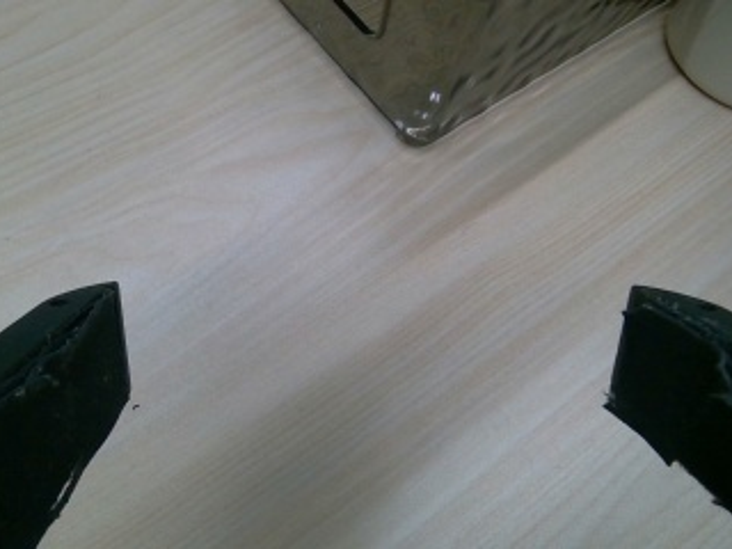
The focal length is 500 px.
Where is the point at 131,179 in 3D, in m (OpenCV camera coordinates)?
(-0.095, -0.039, 0.194)

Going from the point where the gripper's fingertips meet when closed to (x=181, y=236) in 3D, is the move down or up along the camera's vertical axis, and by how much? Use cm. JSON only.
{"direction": "up", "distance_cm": 2.2}

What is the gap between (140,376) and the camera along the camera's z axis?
6.57 inches

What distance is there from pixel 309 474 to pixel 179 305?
7.6cm

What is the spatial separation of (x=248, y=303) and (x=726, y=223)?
205mm

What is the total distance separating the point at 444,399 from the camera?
17.9cm

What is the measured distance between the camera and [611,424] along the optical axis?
0.18 meters

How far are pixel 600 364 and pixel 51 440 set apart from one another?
18.3 cm

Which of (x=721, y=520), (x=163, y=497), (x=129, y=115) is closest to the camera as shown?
(x=163, y=497)

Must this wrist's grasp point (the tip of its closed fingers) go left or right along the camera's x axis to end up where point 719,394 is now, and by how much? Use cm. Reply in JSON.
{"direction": "right", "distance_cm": 4.3}

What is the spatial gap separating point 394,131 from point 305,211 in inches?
2.22

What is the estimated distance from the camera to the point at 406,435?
173mm

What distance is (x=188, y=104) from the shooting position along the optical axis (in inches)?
8.31

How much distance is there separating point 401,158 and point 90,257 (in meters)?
0.13

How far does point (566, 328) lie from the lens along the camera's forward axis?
19.6 cm

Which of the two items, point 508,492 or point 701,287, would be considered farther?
point 701,287

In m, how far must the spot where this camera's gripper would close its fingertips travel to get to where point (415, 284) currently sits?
0.08

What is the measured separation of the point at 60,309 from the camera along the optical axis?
0.07m

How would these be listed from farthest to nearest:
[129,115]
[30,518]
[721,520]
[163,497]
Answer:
[129,115] > [721,520] > [163,497] > [30,518]

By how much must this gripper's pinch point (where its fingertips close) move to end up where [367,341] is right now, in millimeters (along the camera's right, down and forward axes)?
(0, 17, 69)

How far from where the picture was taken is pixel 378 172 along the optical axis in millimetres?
211

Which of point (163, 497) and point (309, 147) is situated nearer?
point (163, 497)

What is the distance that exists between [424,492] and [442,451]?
0.049ft

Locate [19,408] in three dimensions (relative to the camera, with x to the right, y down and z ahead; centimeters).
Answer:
(-4.4, 1.7, 5.9)

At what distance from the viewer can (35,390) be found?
0.201ft

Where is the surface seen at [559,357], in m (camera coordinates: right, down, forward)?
(0.071, 0.031, 0.191)

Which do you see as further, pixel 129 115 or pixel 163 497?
pixel 129 115
